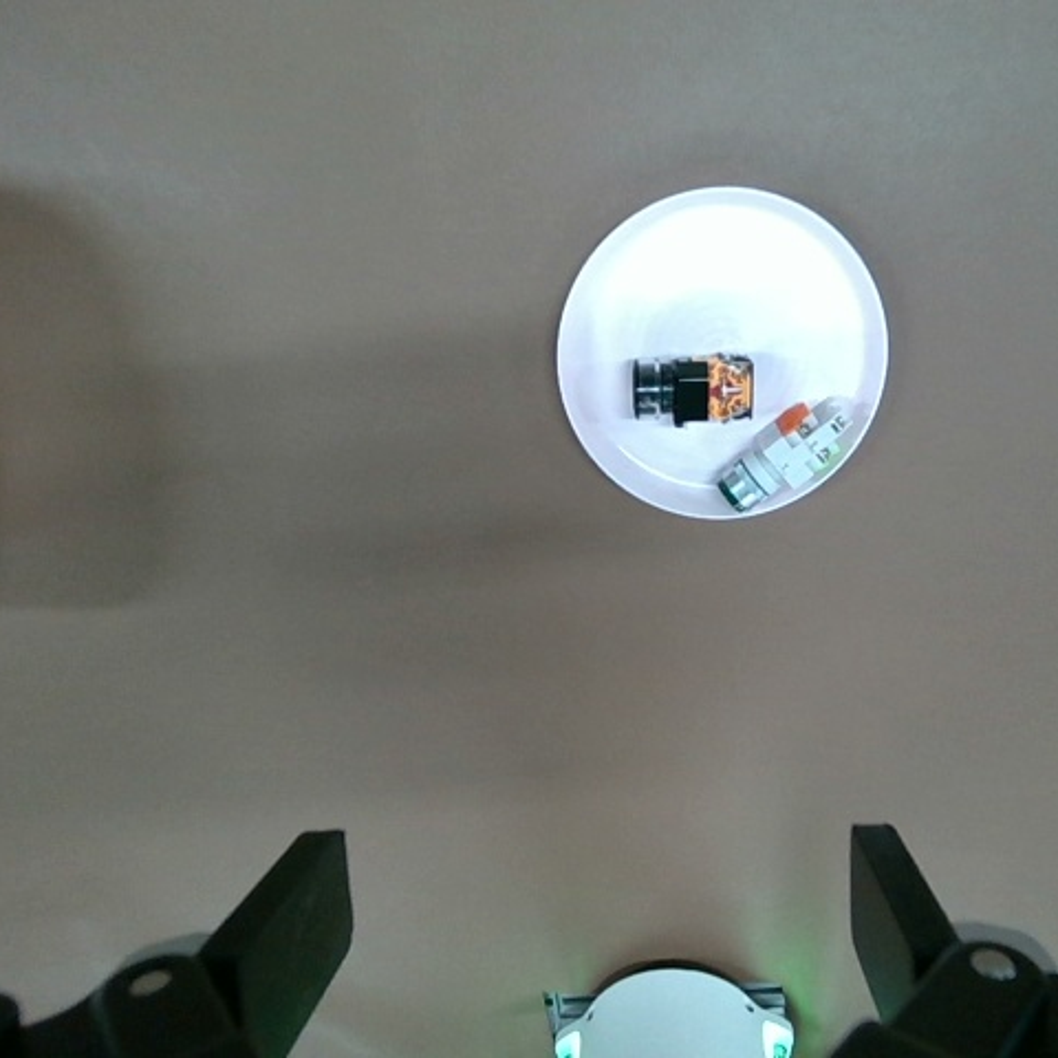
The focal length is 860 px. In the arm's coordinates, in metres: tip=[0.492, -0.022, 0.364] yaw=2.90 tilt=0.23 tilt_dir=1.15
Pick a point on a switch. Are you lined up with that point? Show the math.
Switch: at (790, 450)
Where the gripper would land: (653, 428)
Offset right in the image ≈ 0.076 m
Offset up in the image ≈ -0.005 m
Image right, in the arm's axes = (cos(yaw), sin(yaw)) = (cos(2.90), sin(2.90)) = (-0.971, 0.239)
Image up, in the arm's axes = (-sin(yaw), cos(yaw)) = (-0.239, -0.971)
Move = offset right × image right + offset up × image up = 0.076 × (-0.971, 0.239) + (-0.005) × (-0.239, -0.971) = (-0.073, 0.023) m
New position = tip + move = (0.492, -0.022) + (-0.073, 0.023) = (0.419, 0.001) m
Distance to move = √((-0.073)² + 0.023²) = 0.077 m
Lined up (within 0.02 m)? 0.077 ≥ 0.02, so no
